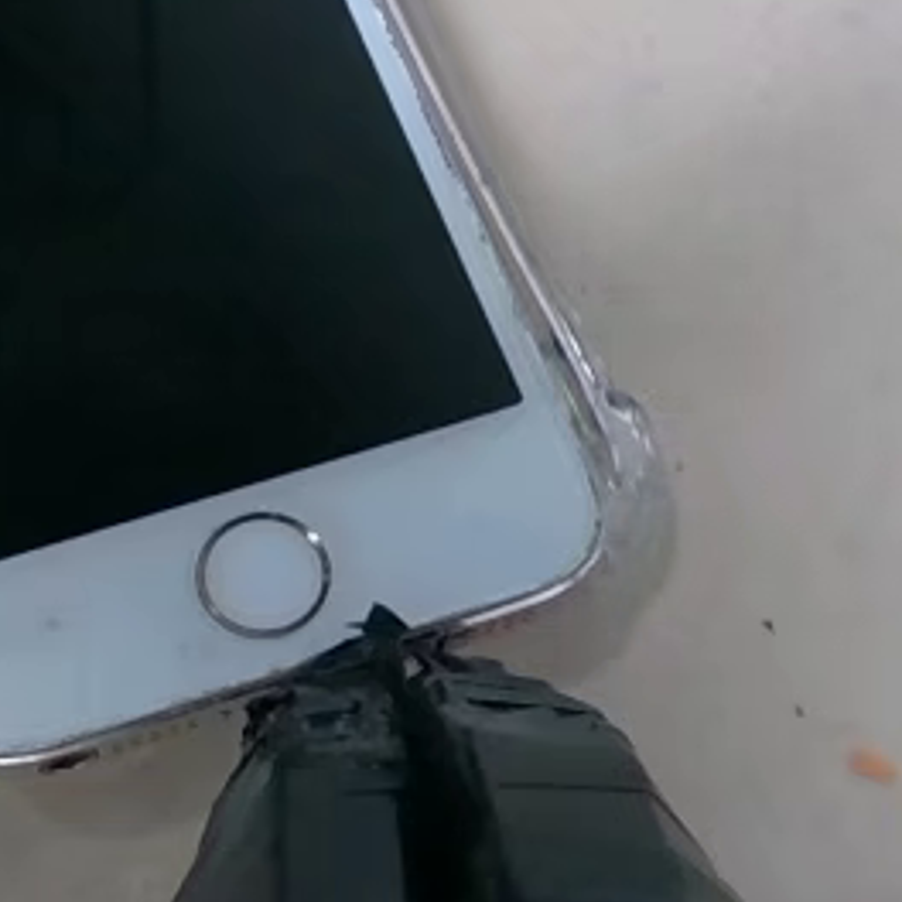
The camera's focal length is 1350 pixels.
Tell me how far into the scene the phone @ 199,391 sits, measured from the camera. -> 11.6 cm
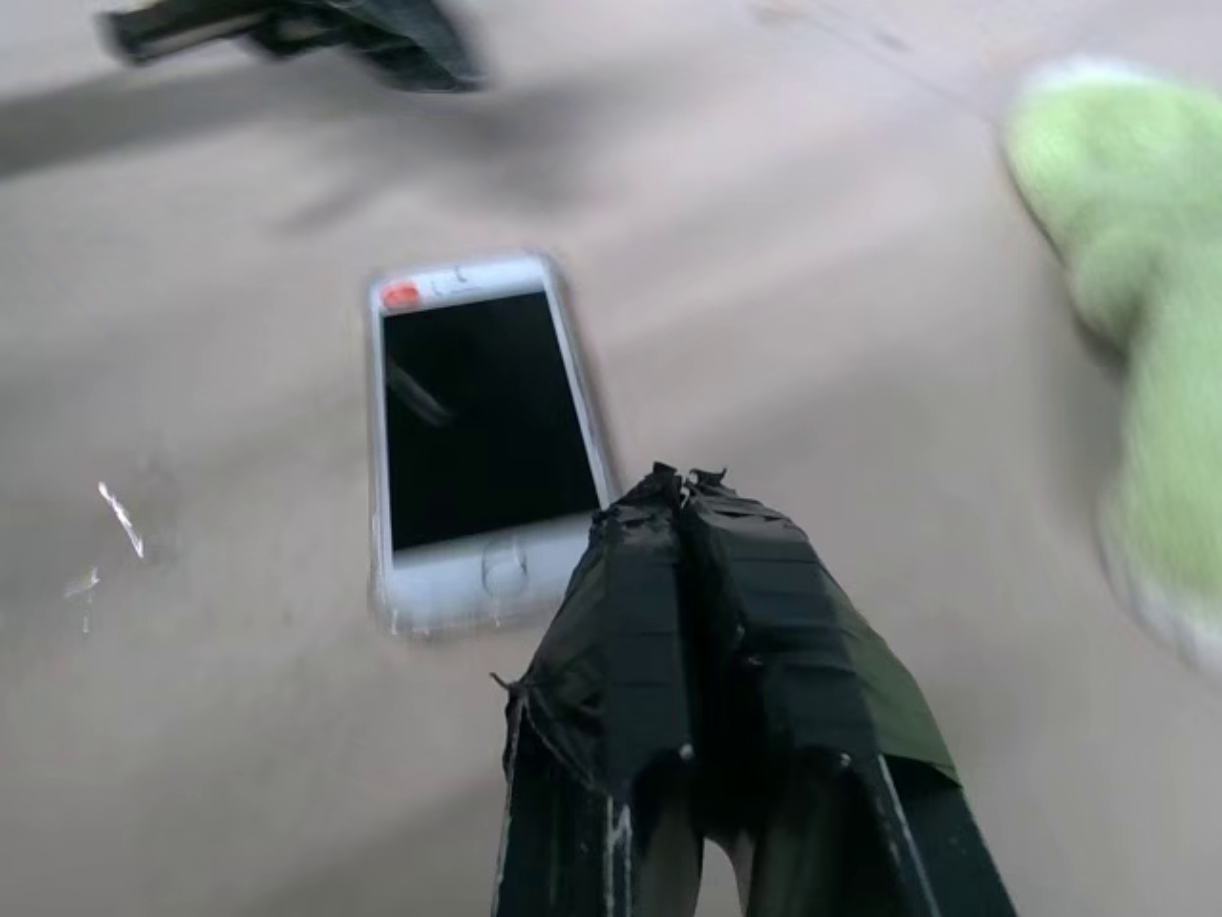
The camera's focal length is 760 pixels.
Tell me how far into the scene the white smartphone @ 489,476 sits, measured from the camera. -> 20.1 cm
